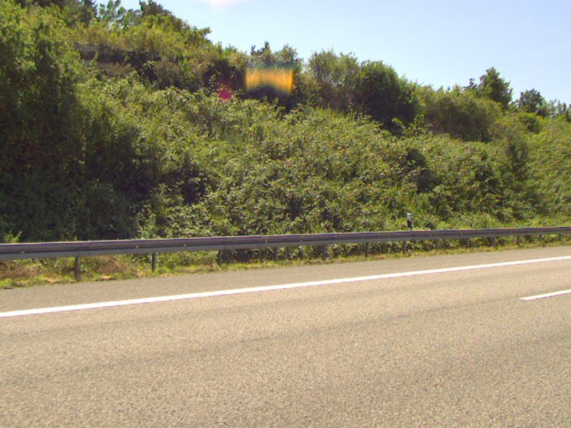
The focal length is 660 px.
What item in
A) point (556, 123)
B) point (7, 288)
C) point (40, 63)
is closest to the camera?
point (7, 288)

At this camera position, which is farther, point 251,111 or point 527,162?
point 527,162

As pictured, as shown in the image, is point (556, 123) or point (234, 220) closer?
point (234, 220)

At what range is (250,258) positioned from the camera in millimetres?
19600

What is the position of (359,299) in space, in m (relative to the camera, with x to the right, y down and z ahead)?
(1.15, 1.30, 10.62)

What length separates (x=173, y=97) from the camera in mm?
25223

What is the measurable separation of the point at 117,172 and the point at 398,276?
928cm

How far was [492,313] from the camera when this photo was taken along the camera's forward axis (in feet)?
31.0

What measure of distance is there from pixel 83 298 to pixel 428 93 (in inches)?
1440

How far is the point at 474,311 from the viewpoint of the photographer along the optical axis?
9.72m

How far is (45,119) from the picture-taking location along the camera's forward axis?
60.2ft

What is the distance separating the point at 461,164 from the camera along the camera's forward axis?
3349 centimetres

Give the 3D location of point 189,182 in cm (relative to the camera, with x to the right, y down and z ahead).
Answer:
(-307, -96, 2099)

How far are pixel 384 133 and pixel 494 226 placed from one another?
27.2ft

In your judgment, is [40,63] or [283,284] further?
[40,63]

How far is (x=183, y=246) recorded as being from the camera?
1536 centimetres

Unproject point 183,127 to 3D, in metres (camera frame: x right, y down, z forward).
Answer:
(-3.53, -2.87, 22.67)

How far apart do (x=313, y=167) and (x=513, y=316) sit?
17094mm

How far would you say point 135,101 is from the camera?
76.5 feet

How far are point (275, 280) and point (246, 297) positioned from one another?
251 cm

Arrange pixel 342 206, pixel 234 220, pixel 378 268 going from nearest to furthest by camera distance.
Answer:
pixel 378 268, pixel 234 220, pixel 342 206

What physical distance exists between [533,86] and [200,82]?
1989 inches

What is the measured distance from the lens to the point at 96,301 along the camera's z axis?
10.3m
